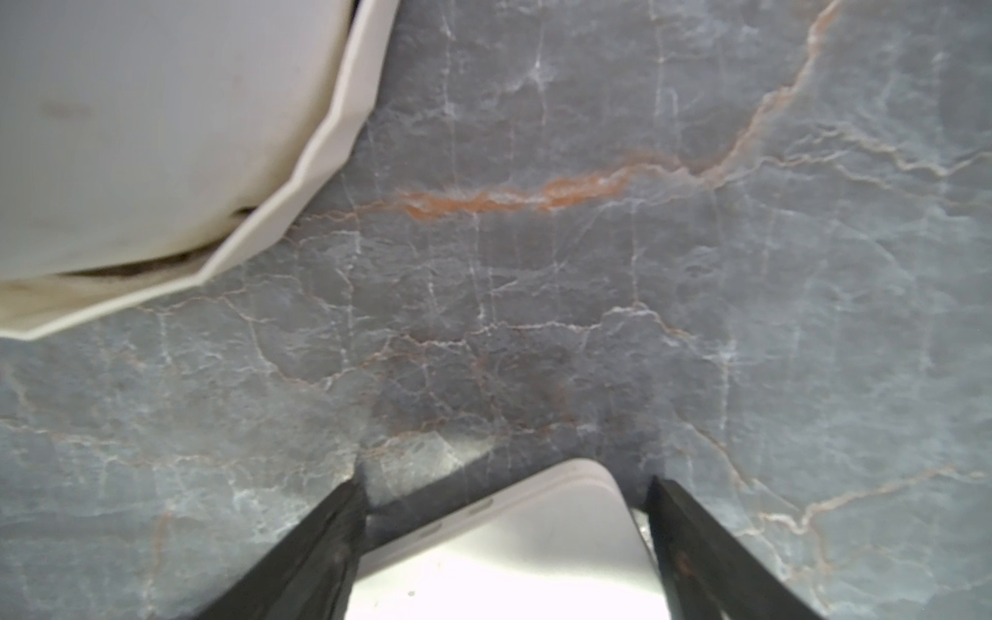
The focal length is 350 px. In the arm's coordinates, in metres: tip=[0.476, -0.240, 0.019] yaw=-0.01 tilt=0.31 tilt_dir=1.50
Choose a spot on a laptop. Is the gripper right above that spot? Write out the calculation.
Laptop: at (498, 570)
Where the gripper would land: (500, 502)
Gap right in the image ≈ -0.001 m
Gap up in the image ≈ -0.008 m
Image right, in the arm's axes = (cos(yaw), sin(yaw)) = (cos(-0.01), sin(-0.01)) = (1.000, -0.010)
Image up, in the arm's axes = (-sin(yaw), cos(yaw)) = (0.010, 1.000)
Move = gap right × image right + gap up × image up = -0.001 × (1.000, -0.010) + (-0.008) × (0.010, 1.000) = (-0.001, -0.008) m
New position = tip + move = (0.476, -0.240) + (-0.001, -0.008) = (0.475, -0.248) m
Length of the move = √((-0.001)² + (-0.008)²) = 0.008 m
Lined up (within 0.02 m)? 0.008 < 0.02, so yes
